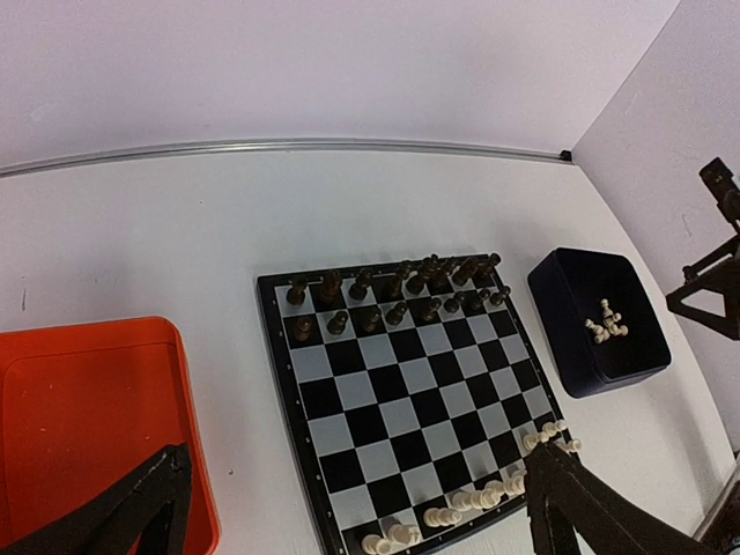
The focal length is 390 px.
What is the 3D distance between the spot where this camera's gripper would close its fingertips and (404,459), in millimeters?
241

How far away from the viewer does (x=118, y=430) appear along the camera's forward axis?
262 mm

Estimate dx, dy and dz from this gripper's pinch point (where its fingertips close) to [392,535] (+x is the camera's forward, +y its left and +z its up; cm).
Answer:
(16.4, -2.6, -15.2)

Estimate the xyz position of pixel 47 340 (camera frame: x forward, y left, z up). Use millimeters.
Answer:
(248, 254, -56)

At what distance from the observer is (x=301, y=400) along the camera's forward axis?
31.2 centimetres

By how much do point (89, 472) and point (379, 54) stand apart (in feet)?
1.82

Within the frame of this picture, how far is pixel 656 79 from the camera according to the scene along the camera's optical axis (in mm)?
555

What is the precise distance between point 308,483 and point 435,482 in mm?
109

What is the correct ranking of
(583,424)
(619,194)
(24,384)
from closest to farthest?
(24,384) → (583,424) → (619,194)

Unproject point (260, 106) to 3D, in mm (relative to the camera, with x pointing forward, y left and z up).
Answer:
(479, 130, 218)

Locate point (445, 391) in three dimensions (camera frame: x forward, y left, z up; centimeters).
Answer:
(35.2, -8.1, -11.3)

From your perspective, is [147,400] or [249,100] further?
[249,100]

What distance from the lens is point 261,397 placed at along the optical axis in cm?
31.8

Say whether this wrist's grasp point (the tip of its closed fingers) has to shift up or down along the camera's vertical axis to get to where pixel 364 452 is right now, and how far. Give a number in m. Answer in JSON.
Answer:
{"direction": "down", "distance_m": 0.096}

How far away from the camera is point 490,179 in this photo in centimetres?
59.8

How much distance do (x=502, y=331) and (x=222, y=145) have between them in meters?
0.42

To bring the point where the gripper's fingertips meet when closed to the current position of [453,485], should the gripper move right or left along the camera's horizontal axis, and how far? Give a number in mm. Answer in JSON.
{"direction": "right", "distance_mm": 83}

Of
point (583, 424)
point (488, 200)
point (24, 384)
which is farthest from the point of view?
point (488, 200)

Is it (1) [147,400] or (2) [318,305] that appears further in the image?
(2) [318,305]

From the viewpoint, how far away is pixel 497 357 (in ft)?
1.28

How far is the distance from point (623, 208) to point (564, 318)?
1.450 feet

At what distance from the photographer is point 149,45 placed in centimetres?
34.7

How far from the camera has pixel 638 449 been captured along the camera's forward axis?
1.276 feet

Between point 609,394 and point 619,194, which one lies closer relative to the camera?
point 609,394

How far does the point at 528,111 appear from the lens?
640 millimetres

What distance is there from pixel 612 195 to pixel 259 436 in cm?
80.0
